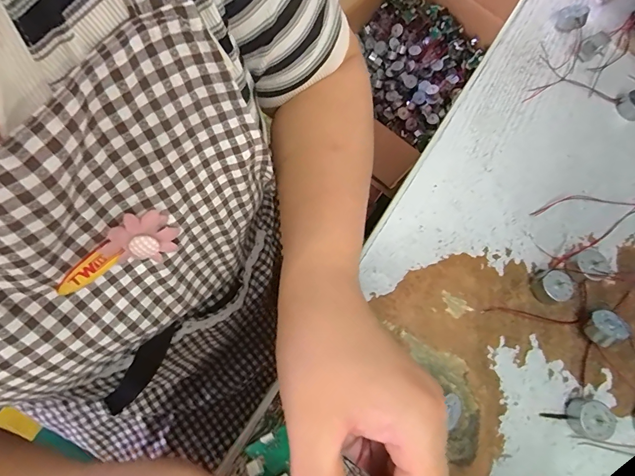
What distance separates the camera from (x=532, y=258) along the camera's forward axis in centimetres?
28.7

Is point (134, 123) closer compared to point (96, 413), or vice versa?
point (134, 123)

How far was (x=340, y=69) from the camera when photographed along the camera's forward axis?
28.0 cm

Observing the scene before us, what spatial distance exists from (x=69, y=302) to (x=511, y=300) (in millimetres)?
288

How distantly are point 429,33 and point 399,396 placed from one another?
0.78 m

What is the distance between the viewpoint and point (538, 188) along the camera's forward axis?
305 millimetres

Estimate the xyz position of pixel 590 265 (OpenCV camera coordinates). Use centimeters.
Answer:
(20.1, 2.1, 27.5)

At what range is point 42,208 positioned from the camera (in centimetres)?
14.5

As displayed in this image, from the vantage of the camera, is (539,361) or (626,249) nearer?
(539,361)

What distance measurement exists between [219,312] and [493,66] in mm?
346

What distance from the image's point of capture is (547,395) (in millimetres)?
256

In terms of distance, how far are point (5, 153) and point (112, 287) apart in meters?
0.10

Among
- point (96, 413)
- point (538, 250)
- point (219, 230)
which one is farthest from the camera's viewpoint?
point (96, 413)

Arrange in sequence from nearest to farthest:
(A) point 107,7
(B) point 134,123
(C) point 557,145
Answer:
1. (A) point 107,7
2. (B) point 134,123
3. (C) point 557,145

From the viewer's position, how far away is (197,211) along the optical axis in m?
0.21

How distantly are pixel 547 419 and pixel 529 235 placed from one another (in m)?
0.13

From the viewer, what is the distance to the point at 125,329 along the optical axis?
0.21 meters

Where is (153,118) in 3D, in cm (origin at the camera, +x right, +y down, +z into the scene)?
(-7.7, -5.6, 17.0)

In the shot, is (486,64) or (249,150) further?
(486,64)

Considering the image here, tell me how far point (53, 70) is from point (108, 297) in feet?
0.39

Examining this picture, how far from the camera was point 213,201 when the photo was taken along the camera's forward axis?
21.2cm

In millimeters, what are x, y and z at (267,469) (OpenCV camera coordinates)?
(-26, 118, 186)

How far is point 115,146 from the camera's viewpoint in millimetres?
166
